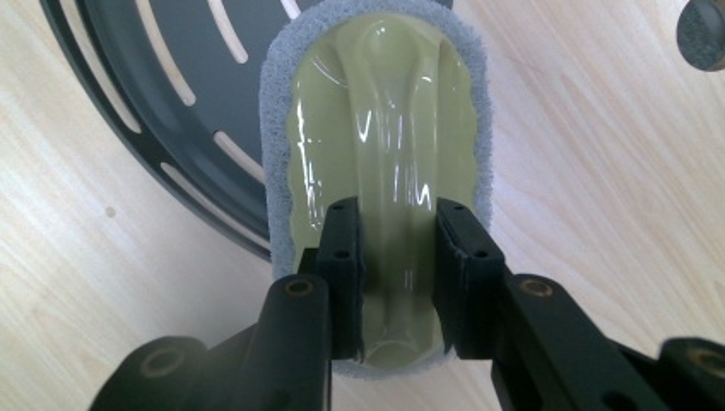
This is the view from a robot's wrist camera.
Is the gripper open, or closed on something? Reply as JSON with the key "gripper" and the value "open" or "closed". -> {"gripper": "closed"}
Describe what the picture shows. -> A black gripper holds the shiny green handle of a scrubbing sponge over a pale wood-grain surface, with part of a dark slotted round item at the upper left and a small rounded object at the upper right.
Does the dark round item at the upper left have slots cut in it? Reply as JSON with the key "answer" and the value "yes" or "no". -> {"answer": "yes"}
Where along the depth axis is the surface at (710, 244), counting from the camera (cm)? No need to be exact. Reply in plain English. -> Looks like 25cm.
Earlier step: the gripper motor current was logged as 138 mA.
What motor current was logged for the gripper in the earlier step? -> The gripper motor current was logged as 138 mA.
